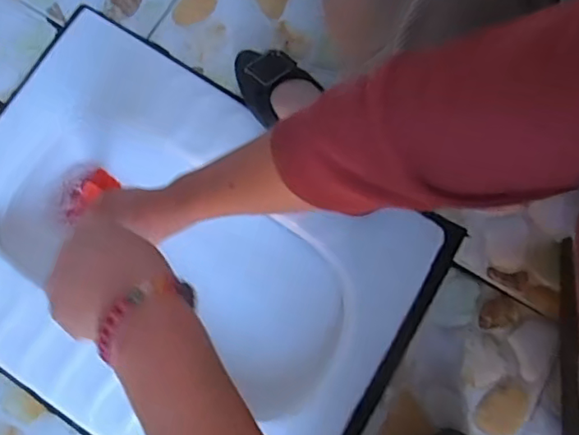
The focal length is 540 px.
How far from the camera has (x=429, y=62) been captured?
30.3 centimetres

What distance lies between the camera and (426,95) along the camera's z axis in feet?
1.00

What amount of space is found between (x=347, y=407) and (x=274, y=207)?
0.33 m

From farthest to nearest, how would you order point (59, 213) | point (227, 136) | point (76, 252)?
point (59, 213) > point (227, 136) > point (76, 252)

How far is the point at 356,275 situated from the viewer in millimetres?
685

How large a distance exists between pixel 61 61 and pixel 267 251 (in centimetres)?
35.8

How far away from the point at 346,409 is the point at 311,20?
0.47 meters

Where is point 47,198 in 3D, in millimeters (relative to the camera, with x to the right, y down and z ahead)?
(-343, -25, 726)

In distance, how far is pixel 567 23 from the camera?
0.26 metres

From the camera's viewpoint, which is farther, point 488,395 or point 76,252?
point 488,395

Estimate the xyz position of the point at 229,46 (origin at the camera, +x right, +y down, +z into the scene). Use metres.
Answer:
(-0.076, -0.219, 0.674)

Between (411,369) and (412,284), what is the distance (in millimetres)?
92

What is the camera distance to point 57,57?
0.65 m

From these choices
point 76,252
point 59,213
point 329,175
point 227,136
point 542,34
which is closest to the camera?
point 542,34

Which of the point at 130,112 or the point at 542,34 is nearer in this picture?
the point at 542,34

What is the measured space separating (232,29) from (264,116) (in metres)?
0.13

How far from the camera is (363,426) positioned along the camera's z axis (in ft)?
2.16

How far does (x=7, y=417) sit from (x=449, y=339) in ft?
1.64

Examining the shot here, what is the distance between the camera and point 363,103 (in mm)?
335

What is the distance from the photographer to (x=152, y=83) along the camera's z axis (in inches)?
26.16

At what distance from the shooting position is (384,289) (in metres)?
0.68

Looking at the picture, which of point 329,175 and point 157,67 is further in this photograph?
point 157,67

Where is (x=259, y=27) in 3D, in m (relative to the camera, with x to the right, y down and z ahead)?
(-0.039, -0.246, 0.683)
